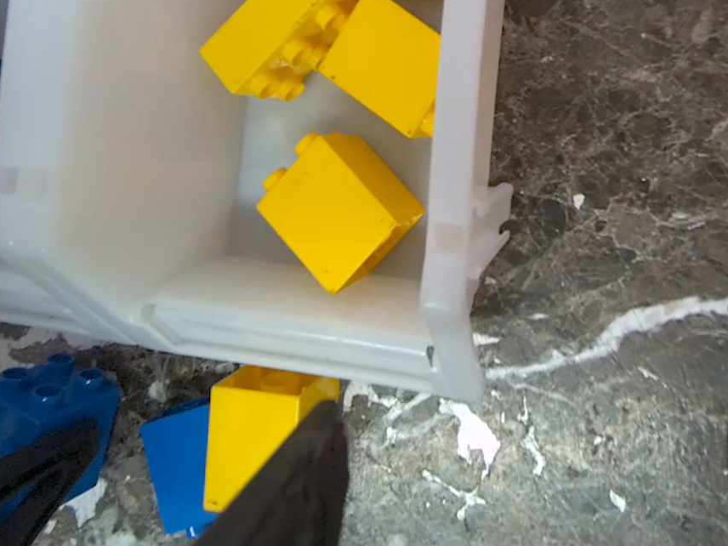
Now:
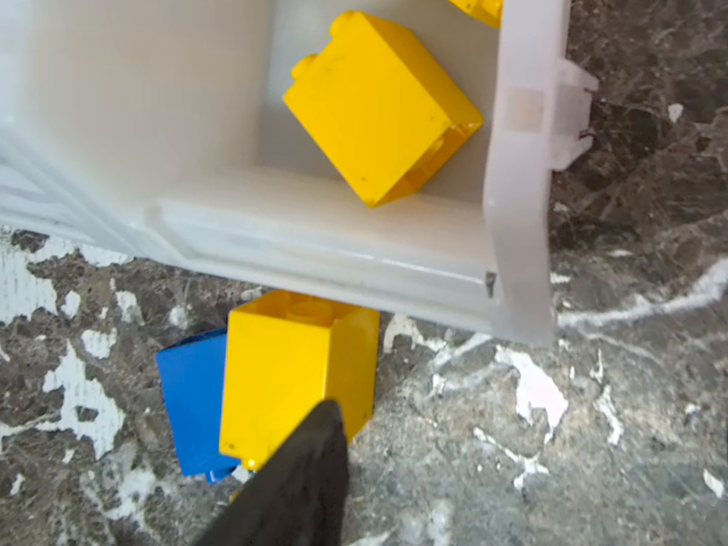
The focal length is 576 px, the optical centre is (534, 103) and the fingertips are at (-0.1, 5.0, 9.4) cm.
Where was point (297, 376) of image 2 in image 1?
[271, 437]
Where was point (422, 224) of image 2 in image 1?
[374, 306]
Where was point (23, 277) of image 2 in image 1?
[5, 363]
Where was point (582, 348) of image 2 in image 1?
[511, 396]
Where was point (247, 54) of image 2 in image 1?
[221, 164]
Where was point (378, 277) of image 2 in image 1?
[338, 352]
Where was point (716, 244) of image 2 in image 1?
[613, 305]
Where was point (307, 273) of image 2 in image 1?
[278, 351]
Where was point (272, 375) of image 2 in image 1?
[250, 438]
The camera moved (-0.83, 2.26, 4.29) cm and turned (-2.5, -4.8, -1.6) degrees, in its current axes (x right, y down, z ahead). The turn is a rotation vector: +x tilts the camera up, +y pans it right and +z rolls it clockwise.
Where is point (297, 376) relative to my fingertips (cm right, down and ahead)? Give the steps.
Match in image 1: (271, 437)
Lens distortion: small
Corrected for the turn = (271, 437) rotated by (2.5, 4.8, 1.6) degrees = (324, 387)
Disparity in x = 324 - 297 = 27 px
Pixels from centre = 324 - 534 = -210 px
Depth = (focal length * move right - pixels from centre * move ahead) / disparity = (576 * (-0.83) - (-210) * 4.29) / 27 = (-478.08 - (-900.9)) / 27 = 422.82 / 27 = 15.7 cm
Right of the camera ≈ -6.5 cm
Down from the camera ≈ 7.0 cm
Offset = (right, down, depth) - fingertips = (-6.5, 7.0, 15.7) - (-0.1, 5.0, 9.4) = (-6.4, 2.0, 6.3) cm
Would the fingertips close on that exact spot? no
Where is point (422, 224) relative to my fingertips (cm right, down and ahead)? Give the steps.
Match in image 1: (374, 306)
Lens distortion: small, but non-square pixels can throw off triangulation
Estimated depth ≈ 15.2 cm
Right of the camera ≈ -3.0 cm
Down from the camera ≈ 3.0 cm
Offset = (right, down, depth) - fingertips = (-3.0, 3.0, 15.2) - (-0.1, 5.0, 9.4) = (-2.9, -2.0, 5.8) cm
Would the fingertips close on that exact spot? no
